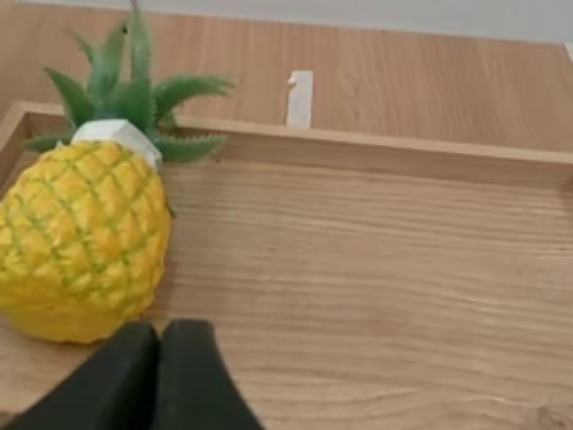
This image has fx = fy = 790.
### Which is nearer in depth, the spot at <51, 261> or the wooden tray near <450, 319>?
spot at <51, 261>

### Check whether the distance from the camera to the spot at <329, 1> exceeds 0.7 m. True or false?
false

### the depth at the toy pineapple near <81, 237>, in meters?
0.232

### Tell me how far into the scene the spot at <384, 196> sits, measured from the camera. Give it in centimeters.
34.1

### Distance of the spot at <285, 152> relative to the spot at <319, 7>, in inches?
6.4

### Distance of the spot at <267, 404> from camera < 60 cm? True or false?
true

